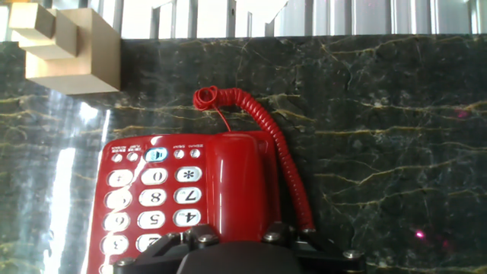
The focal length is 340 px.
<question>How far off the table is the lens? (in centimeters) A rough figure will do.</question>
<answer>around 33 centimeters</answer>
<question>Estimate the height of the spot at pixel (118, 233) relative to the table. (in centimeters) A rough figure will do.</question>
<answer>around 4 centimeters</answer>
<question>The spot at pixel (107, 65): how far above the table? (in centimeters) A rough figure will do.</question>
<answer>around 3 centimeters</answer>
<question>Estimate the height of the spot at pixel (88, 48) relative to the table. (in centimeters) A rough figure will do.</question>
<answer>around 6 centimeters</answer>
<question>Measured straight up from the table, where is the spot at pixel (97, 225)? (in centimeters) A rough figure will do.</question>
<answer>around 4 centimeters</answer>
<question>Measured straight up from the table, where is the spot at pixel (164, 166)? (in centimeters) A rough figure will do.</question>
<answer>around 3 centimeters</answer>
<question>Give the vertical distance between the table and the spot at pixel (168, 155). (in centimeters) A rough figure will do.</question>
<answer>around 3 centimeters</answer>
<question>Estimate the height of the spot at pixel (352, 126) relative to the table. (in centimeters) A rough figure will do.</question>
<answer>around 0 centimeters</answer>
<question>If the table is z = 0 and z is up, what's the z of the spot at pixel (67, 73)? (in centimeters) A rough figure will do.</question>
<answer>around 6 centimeters</answer>
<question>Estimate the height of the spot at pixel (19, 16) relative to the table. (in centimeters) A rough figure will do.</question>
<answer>around 11 centimeters</answer>
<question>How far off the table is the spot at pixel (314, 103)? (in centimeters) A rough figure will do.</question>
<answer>around 0 centimeters</answer>
